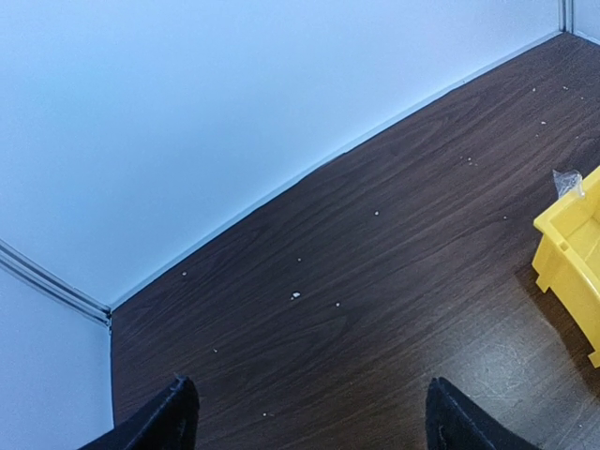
Operator: How far is it from pixel <443, 246> over to pixel <107, 342> (centimetres)? Just the number.
Robot: 61.8
Operator: How far does pixel <125, 311> lie from the point of view of this shot (centimetres)? Just the number.
Robot: 49.5
Operator: When you look at this photo, can you tell me which of the two, pixel <443, 246> or pixel <220, 141>, is positioned farther away from the camera that took it?
Robot: pixel <220, 141>
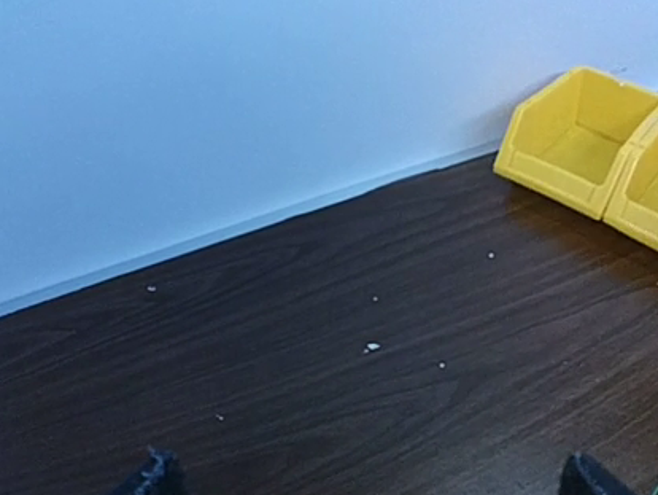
Operator: How far is it from pixel <110, 301> over to pixel <232, 8> (centimetres)? Just the number.
Robot: 28.4
Operator: How far does pixel <61, 159> lie from the point of view of this shot (centimetres)? Just the number.
Robot: 43.6
Operator: When you look at this photo, can you tell me which of the two, pixel <236, 174> or pixel <232, 8>, is positioned farther away from the camera that took it?
Robot: pixel <236, 174>
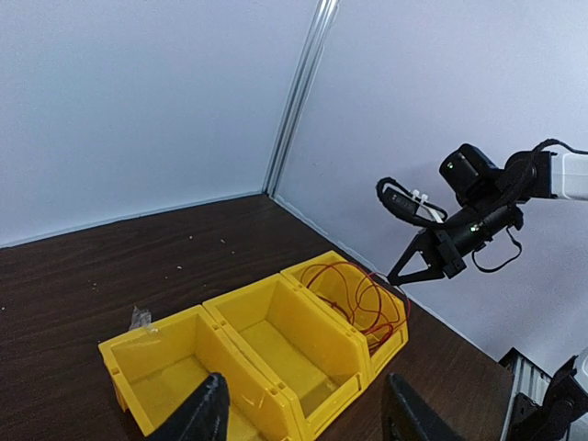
Operator: How far is it from pixel <412, 25> over to pixel <93, 341> (centimetres)? Just the number.
Robot: 74.5
Operator: How far does pixel <310, 378> lie from the point of view of this shot (centimetres)? Just the number.
Robot: 35.6
Operator: When you look at this photo, can you tell me which of the two, pixel <93, 341> or pixel <412, 25>, is positioned farther away from the camera that took it?
Robot: pixel <412, 25>
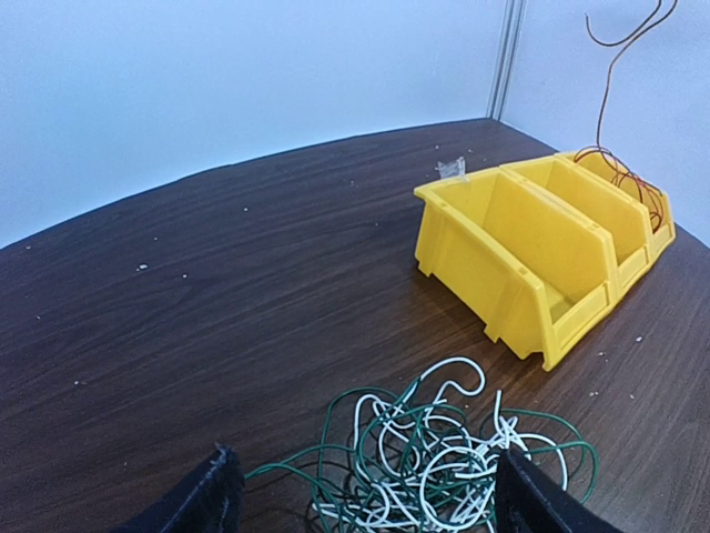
Operator: How far is it from pixel <485, 199> over to pixel <115, 429> (centimetres)? Just the number.
Robot: 39.1
Operator: How far does pixel <82, 113> lie from the point of view of this shot (centimetres)? Just the number.
Robot: 35.9
Operator: When you look at this photo, can you tell me which of the two, pixel <74, 372> or pixel <485, 199>, is positioned farther away from the camera that took it?
Robot: pixel <485, 199>
